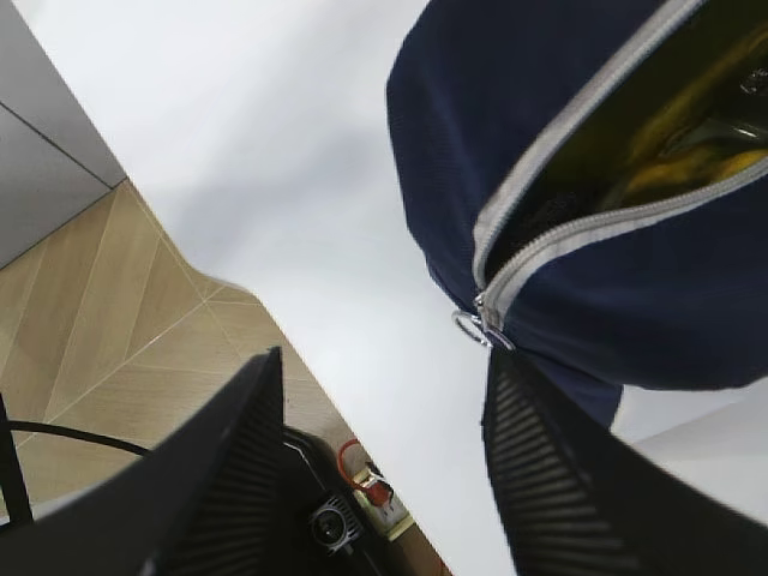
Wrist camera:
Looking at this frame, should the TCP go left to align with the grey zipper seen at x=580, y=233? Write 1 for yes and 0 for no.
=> 0
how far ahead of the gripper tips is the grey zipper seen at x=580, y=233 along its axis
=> 3.7 cm.
